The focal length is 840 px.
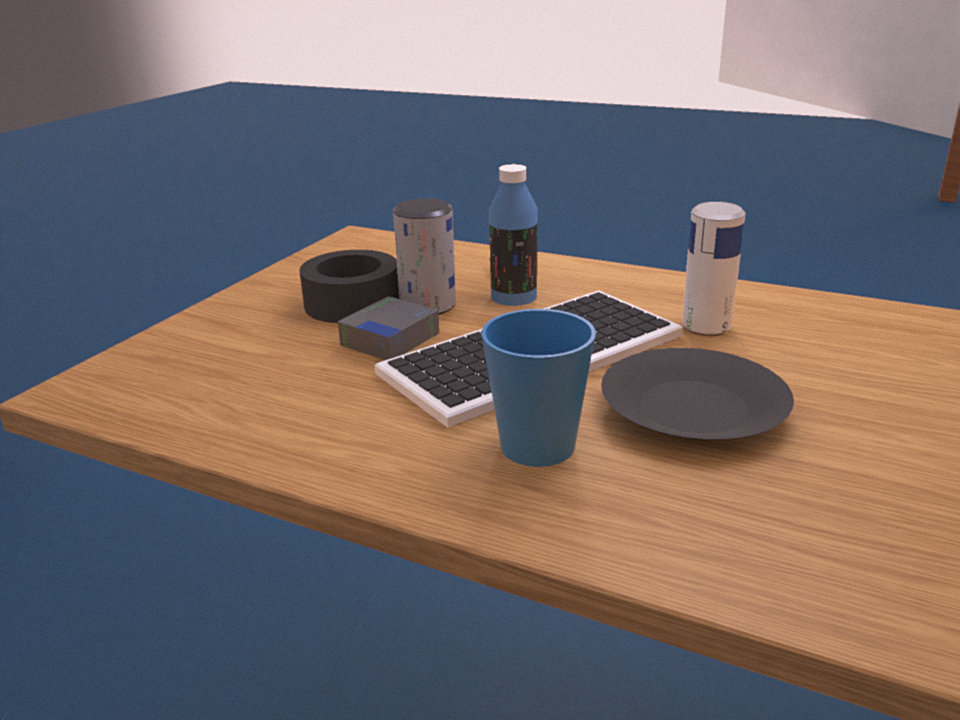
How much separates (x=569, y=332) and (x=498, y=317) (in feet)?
0.200

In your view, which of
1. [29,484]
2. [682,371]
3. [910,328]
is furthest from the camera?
[29,484]

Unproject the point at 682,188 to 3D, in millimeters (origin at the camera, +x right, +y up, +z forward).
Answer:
(857, 726, 3565)

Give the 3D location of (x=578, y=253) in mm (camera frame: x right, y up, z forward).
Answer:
(338, 365, 2888)

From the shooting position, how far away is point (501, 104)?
5396 mm

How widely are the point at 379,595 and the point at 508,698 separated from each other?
30.4 centimetres

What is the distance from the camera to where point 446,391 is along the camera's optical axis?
0.773 meters

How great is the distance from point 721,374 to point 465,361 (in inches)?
9.68

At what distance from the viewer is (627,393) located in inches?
30.50

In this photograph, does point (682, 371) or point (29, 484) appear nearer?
point (682, 371)

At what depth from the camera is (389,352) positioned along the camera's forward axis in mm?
861

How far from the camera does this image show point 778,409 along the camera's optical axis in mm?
729

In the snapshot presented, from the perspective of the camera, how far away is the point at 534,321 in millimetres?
711

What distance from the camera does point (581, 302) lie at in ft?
3.119

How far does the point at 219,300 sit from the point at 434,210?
0.302 m

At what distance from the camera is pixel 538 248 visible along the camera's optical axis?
9.660 ft

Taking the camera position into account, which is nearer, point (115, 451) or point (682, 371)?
point (115, 451)

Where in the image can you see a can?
[425,253]
